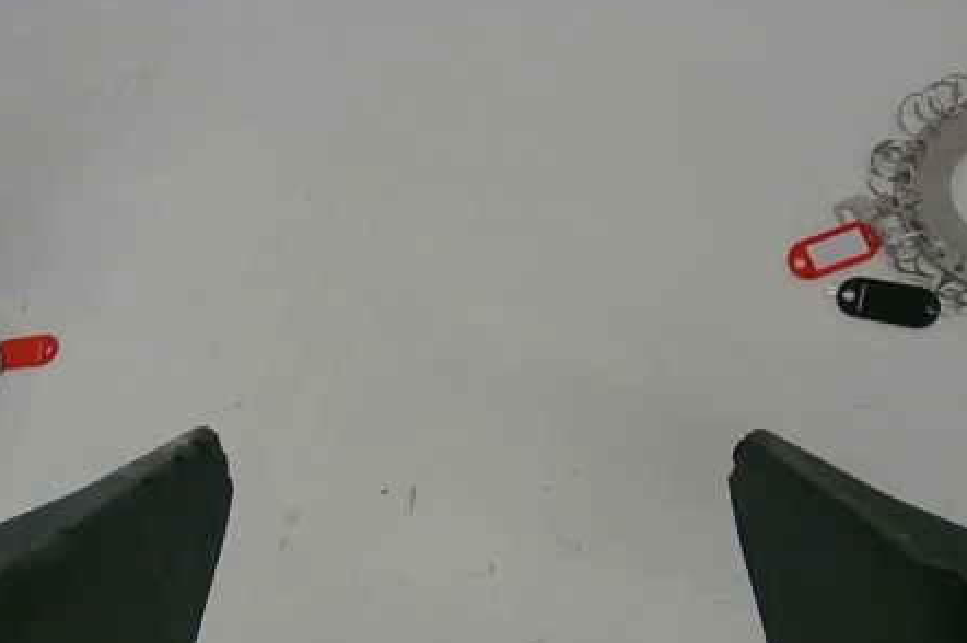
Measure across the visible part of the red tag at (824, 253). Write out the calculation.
Actual span ≈ 4.8 cm
Edges: (790, 267), (876, 234)
Span in pixels = √((876 − 790)² + (267 − 234)²) = 92 px
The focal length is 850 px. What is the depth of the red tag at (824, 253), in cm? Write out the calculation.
Depth = focal length × actual span ÷ span in pixels = 850 × 4.8 ÷ 92 = 44.3 cm
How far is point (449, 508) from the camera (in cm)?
43.8
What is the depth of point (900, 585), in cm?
9.0
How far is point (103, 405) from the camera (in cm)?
51.9
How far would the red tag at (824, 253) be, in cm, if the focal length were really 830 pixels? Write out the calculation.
Depth = focal length × actual span ÷ span in pixels = 830 × 4.8 ÷ 92 = 43.3 cm
